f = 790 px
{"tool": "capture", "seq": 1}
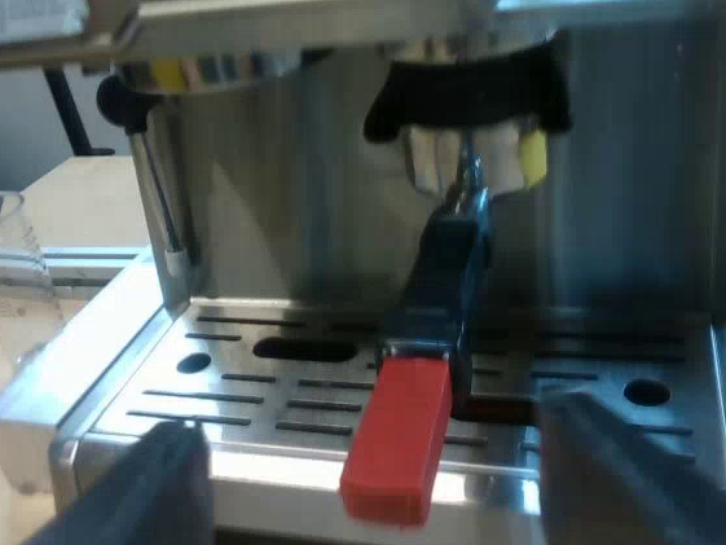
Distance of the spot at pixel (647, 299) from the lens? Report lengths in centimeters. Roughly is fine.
The camera is 39 cm from the spot at pixel (647, 299).
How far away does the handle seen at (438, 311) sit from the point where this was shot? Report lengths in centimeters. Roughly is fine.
Roughly 24 cm.
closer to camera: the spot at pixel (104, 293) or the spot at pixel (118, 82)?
That's the spot at pixel (118, 82).
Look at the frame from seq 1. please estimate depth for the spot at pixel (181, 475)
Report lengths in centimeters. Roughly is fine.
Its depth is about 10 cm.
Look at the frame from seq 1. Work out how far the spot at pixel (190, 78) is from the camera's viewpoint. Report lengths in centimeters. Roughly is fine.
Looks like 29 cm.
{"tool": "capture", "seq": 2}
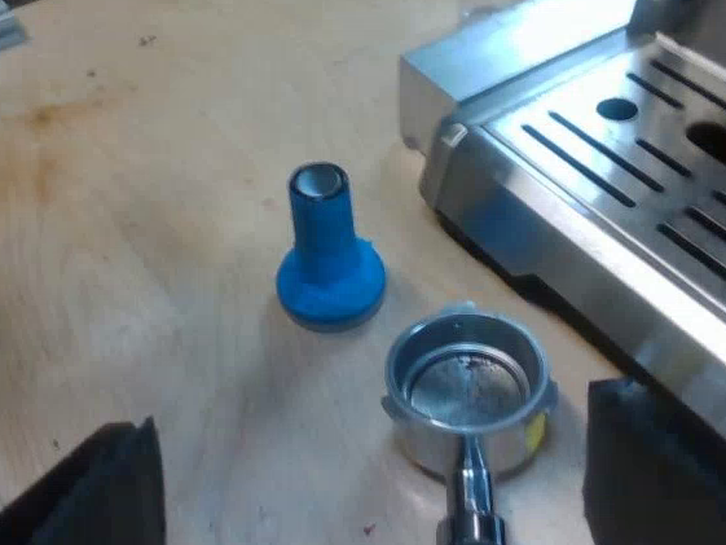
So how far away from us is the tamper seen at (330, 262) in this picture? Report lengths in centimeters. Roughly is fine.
Roughly 34 cm.
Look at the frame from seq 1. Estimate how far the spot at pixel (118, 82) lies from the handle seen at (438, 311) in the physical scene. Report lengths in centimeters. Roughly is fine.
roughly 23 cm
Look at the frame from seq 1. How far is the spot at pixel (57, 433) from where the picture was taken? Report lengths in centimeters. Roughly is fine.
Maybe 39 cm.
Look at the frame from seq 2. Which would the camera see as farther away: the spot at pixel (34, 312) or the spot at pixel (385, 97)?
Looks like the spot at pixel (385, 97).
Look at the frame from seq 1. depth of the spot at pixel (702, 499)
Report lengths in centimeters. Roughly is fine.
Its depth is about 8 cm.
